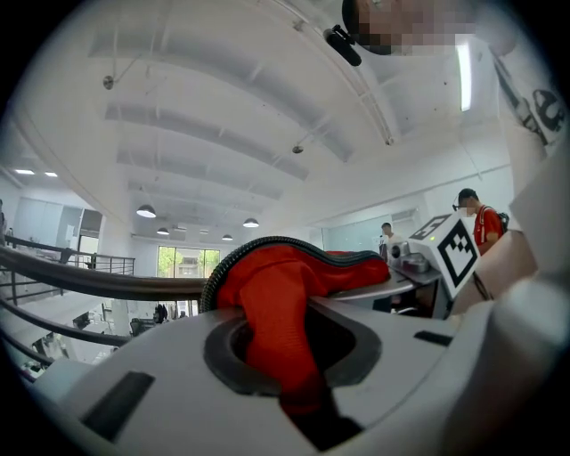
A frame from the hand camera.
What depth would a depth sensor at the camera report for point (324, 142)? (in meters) 2.69 metres
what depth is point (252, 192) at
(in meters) 4.64 metres
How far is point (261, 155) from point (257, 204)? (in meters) 2.55 metres
